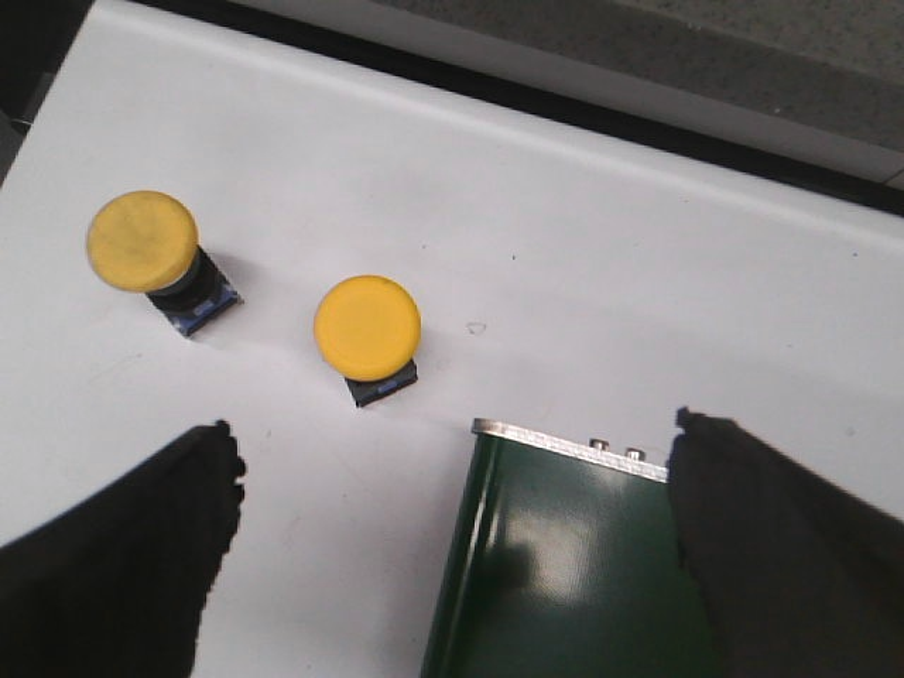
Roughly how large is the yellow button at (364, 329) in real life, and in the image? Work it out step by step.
True size ~ 3.7 cm
Opposite edges: (330, 364), (404, 290)
Size in the image = sqrt((404 - 330)**2 + (364 - 290)**2) = 105 px
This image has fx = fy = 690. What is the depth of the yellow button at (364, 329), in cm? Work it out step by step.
Distance = focal length * true size / size in the image = 690 * 3.7 / 105 = 24.3 cm
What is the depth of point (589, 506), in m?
0.242
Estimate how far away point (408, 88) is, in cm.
35.5
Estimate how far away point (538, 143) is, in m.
0.354
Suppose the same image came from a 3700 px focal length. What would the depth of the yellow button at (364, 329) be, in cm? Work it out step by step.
Distance = focal length * true size / size in the image = 3700 * 3.7 / 105 = 130.4 cm
